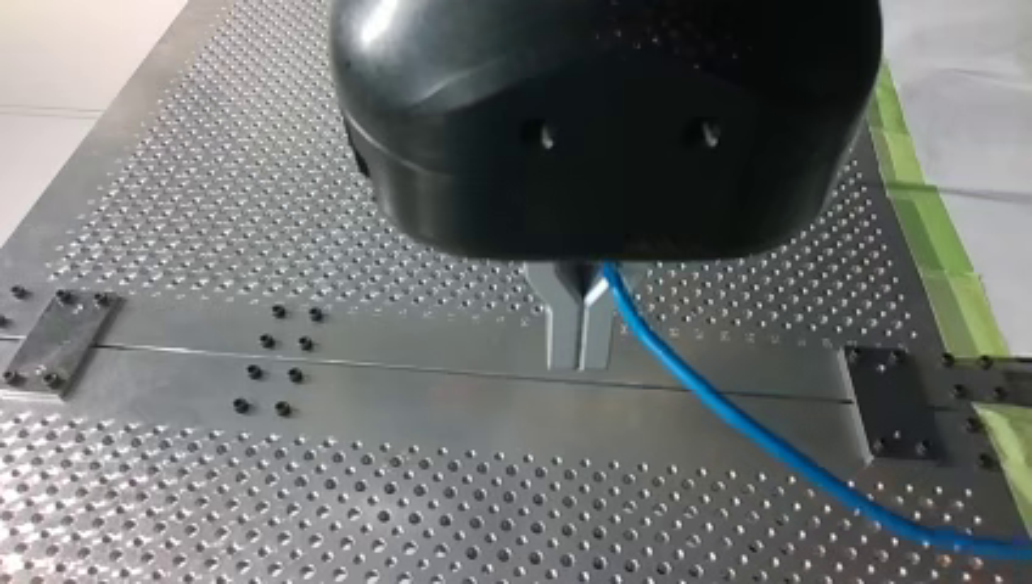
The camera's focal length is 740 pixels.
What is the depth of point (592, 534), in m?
0.478
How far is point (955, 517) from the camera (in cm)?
49.2
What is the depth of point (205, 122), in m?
0.757
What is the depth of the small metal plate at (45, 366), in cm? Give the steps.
Physical size: about 9.7 cm
Edge pixels: (26, 396), (91, 292)
Size in pixels = sqrt((91 - 26)^2 + (396 - 292)^2) = 123 px
Depth = focal length * physical size / size in pixels = 740 * 9.7 / 123 = 58.4 cm
